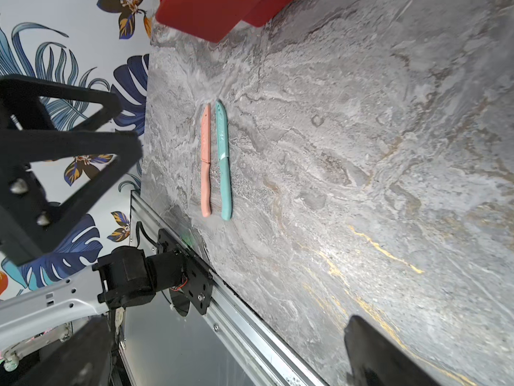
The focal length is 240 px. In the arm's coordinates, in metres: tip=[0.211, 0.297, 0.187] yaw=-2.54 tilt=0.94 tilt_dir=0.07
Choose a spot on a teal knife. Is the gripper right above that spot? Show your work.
Teal knife: at (221, 114)
Going straight down, the gripper lands at: (386, 251)
Error right in the picture ≈ -0.221 m
Error up in the picture ≈ 0.149 m
Picture right, in the arm's axes = (cos(yaw), sin(yaw)) = (cos(-2.54), sin(-2.54)) = (-0.824, -0.566)
Picture up, in the arm's axes = (-sin(yaw), cos(yaw)) = (0.566, -0.824)
Move = error right × picture right + error up × picture up = -0.221 × (-0.824, -0.566) + 0.149 × (0.566, -0.824) = (0.266, 0.002) m
Goal = tip + move = (0.211, 0.297) + (0.266, 0.002) = (0.477, 0.299) m
Length of the move = √(0.266² + 0.002²) = 0.266 m
Lined up (within 0.02 m)? 0.266 ≥ 0.02, so no
